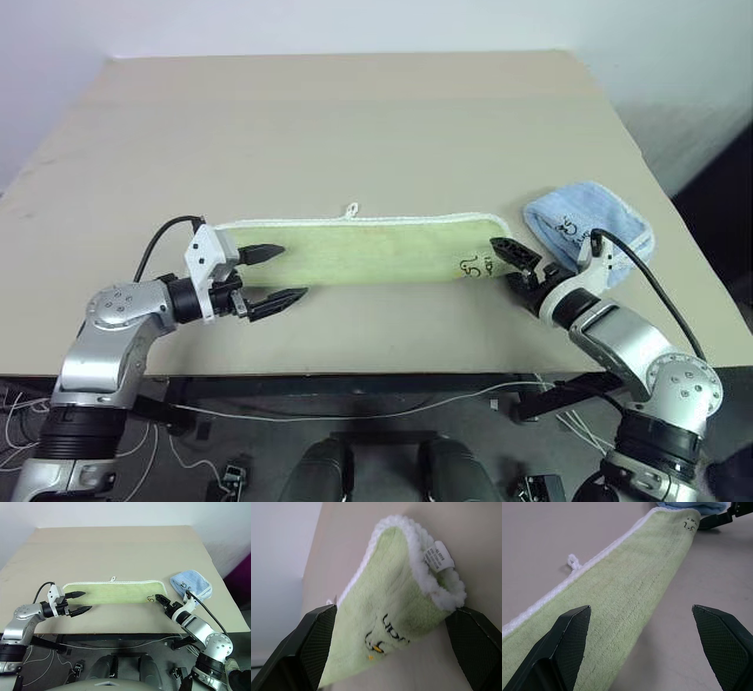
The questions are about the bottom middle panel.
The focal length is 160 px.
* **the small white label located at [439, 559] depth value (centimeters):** 8.4
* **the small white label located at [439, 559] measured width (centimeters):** 1.4
